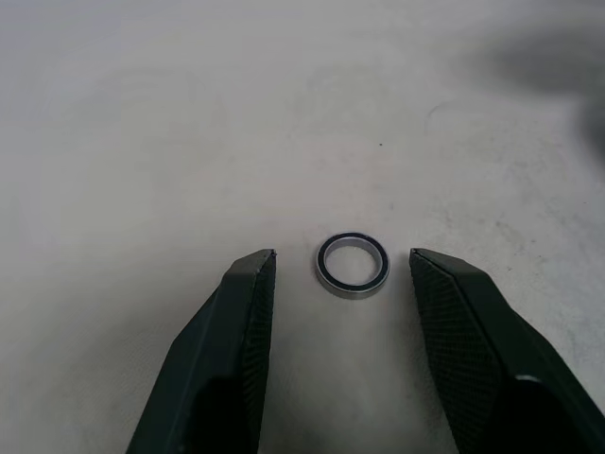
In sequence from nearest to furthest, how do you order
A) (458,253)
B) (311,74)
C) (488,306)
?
(488,306) < (458,253) < (311,74)

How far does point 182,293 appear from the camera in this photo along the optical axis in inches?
4.02

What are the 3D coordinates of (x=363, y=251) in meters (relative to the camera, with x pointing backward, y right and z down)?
(-0.112, 0.018, 0.007)

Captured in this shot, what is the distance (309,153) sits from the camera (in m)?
0.138

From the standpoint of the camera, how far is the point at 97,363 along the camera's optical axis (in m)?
0.092

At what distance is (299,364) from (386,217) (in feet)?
0.177

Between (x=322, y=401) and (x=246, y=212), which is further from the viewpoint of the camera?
(x=246, y=212)

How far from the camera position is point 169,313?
98 millimetres

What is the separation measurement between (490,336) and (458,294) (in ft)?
0.041

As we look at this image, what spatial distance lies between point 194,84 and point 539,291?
0.508 ft

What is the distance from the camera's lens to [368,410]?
84 mm

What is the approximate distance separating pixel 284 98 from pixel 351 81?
3.2 cm

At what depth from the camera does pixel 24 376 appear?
0.293 ft

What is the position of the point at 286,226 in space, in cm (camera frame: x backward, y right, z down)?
(-11.7, -0.5, -0.1)

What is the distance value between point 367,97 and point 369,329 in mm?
104

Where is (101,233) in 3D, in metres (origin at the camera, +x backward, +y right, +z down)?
(-0.116, -0.063, 0.001)

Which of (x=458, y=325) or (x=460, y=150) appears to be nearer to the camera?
(x=458, y=325)

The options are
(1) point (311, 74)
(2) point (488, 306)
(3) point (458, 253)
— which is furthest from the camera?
(1) point (311, 74)

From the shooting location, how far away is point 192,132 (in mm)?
146

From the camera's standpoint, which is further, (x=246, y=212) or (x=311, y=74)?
(x=311, y=74)

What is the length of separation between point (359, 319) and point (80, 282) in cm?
7.9

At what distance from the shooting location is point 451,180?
12.8 centimetres

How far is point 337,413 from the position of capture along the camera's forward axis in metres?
0.084
